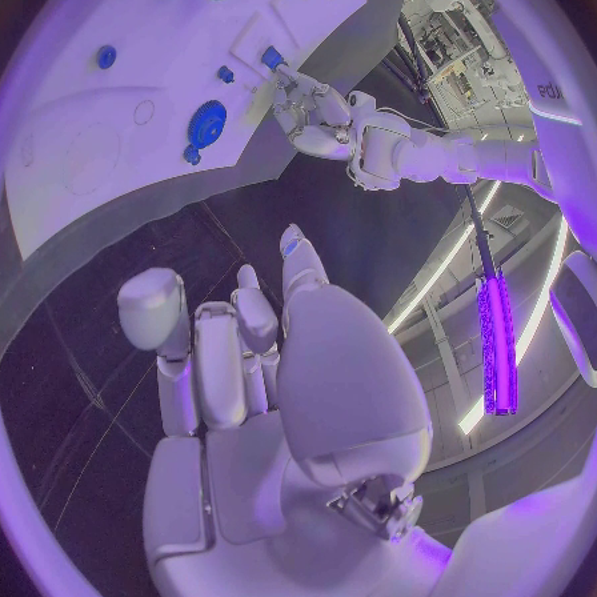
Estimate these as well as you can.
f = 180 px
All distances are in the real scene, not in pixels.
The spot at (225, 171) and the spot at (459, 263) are 3.753 metres apart.
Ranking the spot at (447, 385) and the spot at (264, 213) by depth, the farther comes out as the spot at (447, 385).
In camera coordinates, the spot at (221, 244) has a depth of 0.907 metres.
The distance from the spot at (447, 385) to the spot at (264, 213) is 2.483 metres.
